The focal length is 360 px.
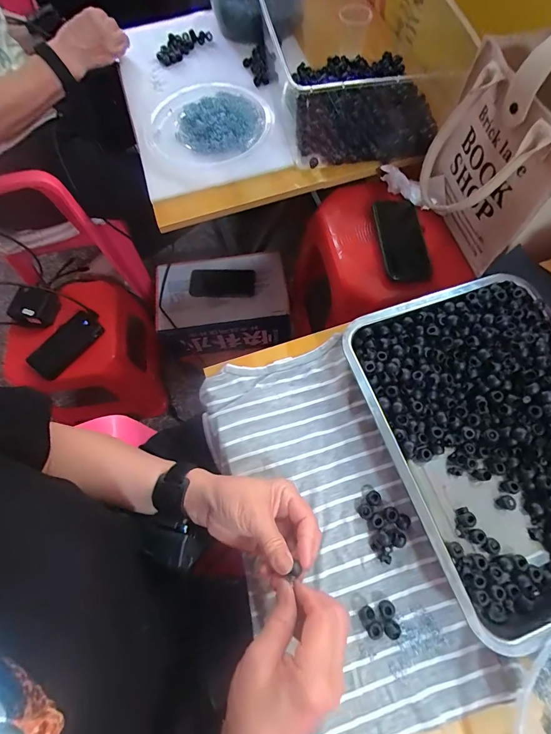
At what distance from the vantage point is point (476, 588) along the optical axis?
1.125ft

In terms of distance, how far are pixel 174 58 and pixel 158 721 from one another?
1.06 metres

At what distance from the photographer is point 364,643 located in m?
0.34

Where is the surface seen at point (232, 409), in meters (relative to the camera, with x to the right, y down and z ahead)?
(-0.053, 0.051, 0.432)

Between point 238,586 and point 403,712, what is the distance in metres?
0.19

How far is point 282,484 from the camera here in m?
0.36

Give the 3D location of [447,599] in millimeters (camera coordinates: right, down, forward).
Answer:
(172, 232, 354)

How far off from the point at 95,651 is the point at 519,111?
0.77m

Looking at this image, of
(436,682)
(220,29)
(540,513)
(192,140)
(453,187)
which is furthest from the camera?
(220,29)

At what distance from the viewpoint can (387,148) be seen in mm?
621

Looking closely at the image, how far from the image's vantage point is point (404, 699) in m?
0.33

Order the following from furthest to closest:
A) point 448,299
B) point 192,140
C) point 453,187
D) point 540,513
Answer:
point 192,140
point 453,187
point 448,299
point 540,513

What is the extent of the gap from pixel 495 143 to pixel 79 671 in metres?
0.78

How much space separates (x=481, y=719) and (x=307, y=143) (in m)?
0.77

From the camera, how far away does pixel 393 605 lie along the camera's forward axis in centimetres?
35.1

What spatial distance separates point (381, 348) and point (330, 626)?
0.28 m

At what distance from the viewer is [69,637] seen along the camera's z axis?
1.174 feet

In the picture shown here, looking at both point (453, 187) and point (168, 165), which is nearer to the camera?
point (453, 187)

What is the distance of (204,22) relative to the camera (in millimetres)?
748

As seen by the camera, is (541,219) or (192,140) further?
(192,140)

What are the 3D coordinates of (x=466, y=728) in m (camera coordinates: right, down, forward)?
(0.178, 0.337, 0.331)

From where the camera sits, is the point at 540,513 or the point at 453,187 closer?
the point at 540,513

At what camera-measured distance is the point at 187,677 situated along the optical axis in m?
0.37
